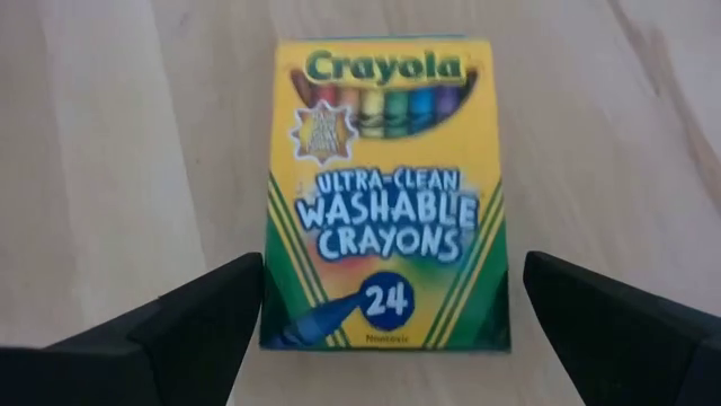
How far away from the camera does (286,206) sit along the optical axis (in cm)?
11.0

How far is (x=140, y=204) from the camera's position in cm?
13.7

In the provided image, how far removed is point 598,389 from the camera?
79 mm

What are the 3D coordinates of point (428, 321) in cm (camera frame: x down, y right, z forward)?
(3.1, 1.8, 9.9)

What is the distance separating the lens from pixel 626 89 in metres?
0.14

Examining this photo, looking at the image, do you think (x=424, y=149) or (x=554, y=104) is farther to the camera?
(x=554, y=104)

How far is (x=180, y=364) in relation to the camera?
0.07 m

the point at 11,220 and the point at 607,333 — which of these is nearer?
the point at 607,333

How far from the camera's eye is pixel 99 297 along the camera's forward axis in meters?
0.13

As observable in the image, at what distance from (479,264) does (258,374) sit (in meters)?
0.08

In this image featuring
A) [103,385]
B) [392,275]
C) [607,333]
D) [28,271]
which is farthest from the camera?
[28,271]

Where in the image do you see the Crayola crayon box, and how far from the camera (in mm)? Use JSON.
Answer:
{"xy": [383, 193], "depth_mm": 109}

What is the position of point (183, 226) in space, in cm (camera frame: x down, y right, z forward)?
(0.7, -6.7, 13.5)

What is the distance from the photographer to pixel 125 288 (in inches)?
5.12

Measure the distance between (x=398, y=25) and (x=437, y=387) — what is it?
0.14 meters

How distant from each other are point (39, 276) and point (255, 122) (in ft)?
0.32

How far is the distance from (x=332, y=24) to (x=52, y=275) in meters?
0.14

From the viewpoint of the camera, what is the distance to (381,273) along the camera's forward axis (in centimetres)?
10.2
